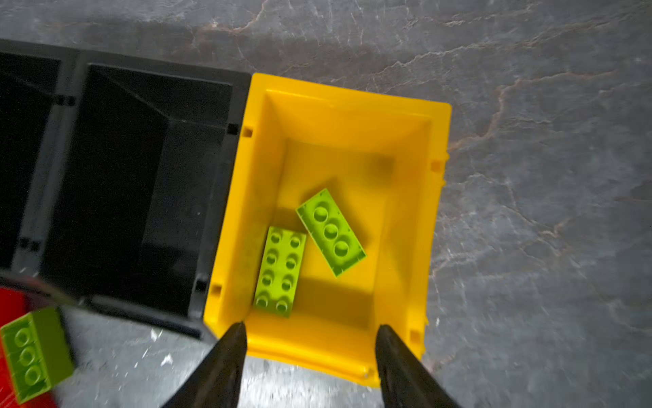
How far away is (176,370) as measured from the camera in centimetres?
21.0

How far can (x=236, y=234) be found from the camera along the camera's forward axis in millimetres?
134

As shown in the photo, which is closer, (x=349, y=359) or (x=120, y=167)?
(x=349, y=359)

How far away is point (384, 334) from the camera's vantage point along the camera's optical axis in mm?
84

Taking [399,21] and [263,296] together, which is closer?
[263,296]

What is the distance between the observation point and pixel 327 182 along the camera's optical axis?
8.15 inches

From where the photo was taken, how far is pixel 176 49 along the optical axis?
9.21 inches

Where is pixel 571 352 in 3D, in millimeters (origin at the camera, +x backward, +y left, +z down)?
(-186, -211, 113)

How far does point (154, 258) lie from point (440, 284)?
0.857 feet

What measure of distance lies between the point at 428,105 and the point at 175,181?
220mm

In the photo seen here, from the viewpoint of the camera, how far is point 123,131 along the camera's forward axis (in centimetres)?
18.1

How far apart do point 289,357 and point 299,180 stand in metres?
0.132

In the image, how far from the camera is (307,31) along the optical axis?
0.735 feet

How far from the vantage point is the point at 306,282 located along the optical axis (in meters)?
0.202

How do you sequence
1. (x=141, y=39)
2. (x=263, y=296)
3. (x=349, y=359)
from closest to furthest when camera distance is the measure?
(x=349, y=359)
(x=263, y=296)
(x=141, y=39)

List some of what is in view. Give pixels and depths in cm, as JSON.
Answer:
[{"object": "yellow container", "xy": [349, 95], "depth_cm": 13.5}]

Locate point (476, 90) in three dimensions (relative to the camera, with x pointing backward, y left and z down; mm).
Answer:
(-207, -149, -97)

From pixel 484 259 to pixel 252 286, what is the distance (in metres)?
0.196
